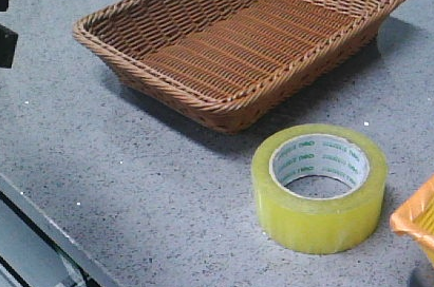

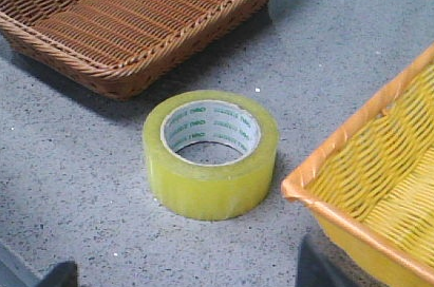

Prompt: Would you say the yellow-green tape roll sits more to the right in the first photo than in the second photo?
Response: yes

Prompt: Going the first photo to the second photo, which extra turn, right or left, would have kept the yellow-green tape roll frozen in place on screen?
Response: left

